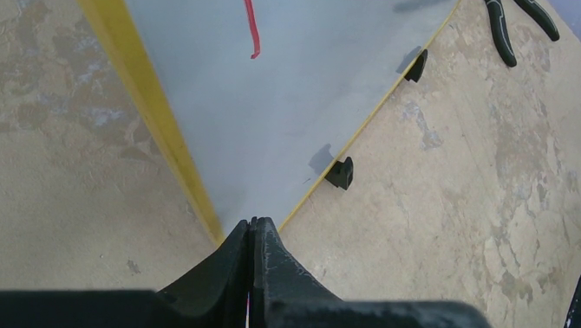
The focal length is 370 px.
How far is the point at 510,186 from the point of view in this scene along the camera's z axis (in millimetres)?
422

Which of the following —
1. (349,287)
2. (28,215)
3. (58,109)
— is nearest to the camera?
(28,215)

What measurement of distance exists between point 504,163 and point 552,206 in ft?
0.28

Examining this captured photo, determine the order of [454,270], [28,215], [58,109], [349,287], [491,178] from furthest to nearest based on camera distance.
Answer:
[491,178]
[454,270]
[349,287]
[58,109]
[28,215]

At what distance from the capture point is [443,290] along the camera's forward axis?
350 millimetres

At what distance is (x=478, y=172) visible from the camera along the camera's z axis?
1.331 ft

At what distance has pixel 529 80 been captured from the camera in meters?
0.48

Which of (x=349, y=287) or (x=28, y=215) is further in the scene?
(x=349, y=287)

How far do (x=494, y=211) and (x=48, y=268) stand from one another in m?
0.41

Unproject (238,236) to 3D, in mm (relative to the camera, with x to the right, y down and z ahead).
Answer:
(-17, 24, 123)

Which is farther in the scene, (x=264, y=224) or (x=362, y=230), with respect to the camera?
(x=362, y=230)

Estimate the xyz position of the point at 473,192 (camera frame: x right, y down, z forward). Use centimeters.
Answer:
(19.2, 3.0, 39.6)

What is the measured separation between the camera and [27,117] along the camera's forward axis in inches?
9.44

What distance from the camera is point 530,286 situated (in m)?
0.40

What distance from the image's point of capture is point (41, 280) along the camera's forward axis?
0.731 feet

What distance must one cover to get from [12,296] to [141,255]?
0.773 ft

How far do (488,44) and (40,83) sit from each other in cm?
48.1

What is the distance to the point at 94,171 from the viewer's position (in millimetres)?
249

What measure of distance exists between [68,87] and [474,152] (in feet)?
1.28

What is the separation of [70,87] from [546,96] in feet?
1.78

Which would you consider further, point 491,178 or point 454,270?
point 491,178

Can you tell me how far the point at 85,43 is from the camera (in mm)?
267

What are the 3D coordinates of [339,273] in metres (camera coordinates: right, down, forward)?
(0.040, 0.090, 0.309)
